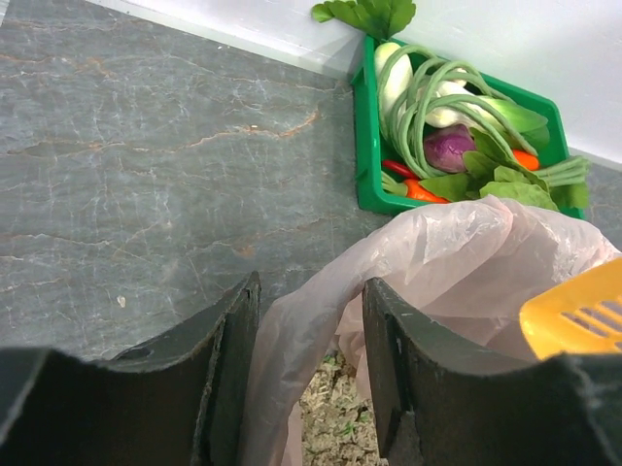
Prompt: From the wrist camera, does the slotted orange plastic scoop show up left or right of the gripper?
Response: Looks like right.

